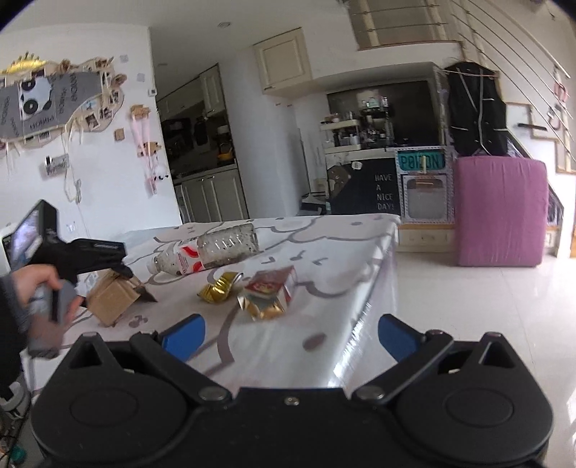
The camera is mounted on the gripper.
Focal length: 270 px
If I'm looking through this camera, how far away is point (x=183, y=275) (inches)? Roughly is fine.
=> The camera is separated from point (x=183, y=275) by 19 inches.
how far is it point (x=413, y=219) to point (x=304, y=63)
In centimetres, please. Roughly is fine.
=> The distance separating point (x=413, y=219) and point (x=304, y=63) is roughly 149 centimetres.
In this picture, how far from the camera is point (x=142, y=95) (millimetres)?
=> From the viewpoint of this photo, point (x=142, y=95) is 1147 millimetres away.
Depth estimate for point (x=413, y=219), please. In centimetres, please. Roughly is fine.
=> The distance between the lens and point (x=413, y=219) is 192 centimetres.
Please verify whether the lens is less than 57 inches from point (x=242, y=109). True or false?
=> false
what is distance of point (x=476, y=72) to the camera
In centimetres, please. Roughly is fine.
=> The camera sees point (x=476, y=72) at a depth of 119 centimetres.
